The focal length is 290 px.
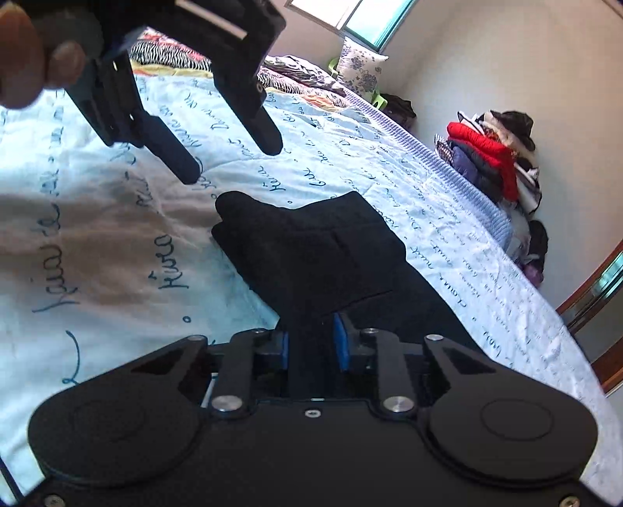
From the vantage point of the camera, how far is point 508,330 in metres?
0.337

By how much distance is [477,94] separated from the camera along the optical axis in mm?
2108

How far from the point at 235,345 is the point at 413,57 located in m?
3.366

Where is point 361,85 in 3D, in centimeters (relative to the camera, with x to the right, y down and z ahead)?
(39.1, -144.0, 218.4)

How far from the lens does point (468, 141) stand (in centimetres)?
175.5

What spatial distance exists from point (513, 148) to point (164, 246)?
7.443 ft

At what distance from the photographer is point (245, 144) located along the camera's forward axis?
323 millimetres

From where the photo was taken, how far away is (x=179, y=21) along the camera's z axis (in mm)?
99

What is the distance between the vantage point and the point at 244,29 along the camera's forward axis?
4.23 inches

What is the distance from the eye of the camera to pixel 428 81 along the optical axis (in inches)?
97.58

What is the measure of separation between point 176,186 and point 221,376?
187 mm

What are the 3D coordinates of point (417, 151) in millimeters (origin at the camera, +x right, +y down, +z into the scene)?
(444, -450, 1173)

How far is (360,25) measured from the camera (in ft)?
6.554

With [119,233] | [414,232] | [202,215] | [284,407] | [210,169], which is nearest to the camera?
[284,407]

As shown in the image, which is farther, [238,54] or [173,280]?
[173,280]

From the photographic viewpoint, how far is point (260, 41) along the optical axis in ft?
0.366

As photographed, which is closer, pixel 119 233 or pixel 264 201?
pixel 119 233

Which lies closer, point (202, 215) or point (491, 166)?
point (202, 215)

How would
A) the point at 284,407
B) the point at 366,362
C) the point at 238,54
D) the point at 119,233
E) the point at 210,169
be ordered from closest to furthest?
the point at 284,407, the point at 366,362, the point at 238,54, the point at 119,233, the point at 210,169

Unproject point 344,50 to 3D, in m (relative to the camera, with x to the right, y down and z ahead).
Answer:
(0.241, -1.754, 2.062)

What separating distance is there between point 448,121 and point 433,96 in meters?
0.326

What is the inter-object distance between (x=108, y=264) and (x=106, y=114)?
3.86 inches

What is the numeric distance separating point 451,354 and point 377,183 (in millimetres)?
400
